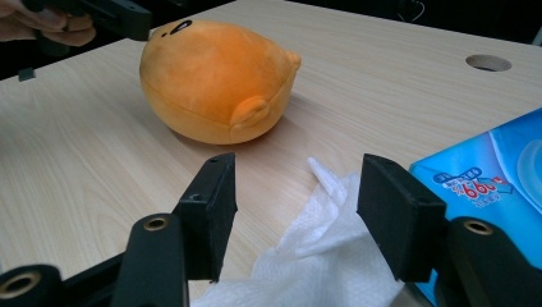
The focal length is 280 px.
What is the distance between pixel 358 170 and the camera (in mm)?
239

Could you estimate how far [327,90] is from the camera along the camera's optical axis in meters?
0.337

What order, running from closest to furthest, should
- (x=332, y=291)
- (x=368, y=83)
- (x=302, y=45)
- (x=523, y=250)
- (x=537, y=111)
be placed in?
(x=523, y=250)
(x=332, y=291)
(x=537, y=111)
(x=368, y=83)
(x=302, y=45)

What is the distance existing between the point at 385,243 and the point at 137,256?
0.066 metres

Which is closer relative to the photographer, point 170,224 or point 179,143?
point 170,224

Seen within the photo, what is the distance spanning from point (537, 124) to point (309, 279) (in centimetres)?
17.1

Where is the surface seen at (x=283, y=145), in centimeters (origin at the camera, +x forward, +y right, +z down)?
(27.2, 1.3, -0.9)

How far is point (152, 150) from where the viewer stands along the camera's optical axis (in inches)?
11.16

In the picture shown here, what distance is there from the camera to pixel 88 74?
432 mm

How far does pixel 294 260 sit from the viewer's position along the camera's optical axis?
0.523 feet

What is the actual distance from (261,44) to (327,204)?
141 mm

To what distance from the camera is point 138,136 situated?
0.302 meters

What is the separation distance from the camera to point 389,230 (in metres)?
0.080

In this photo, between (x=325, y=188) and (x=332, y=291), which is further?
(x=325, y=188)

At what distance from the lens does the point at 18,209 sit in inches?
9.46

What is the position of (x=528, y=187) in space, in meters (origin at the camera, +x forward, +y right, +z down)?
(0.145, 0.136, 0.017)

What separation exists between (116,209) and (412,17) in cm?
191.4

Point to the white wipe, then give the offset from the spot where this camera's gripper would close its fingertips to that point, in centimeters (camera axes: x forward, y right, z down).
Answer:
[320, 255], offset (4.2, 1.9, 4.8)
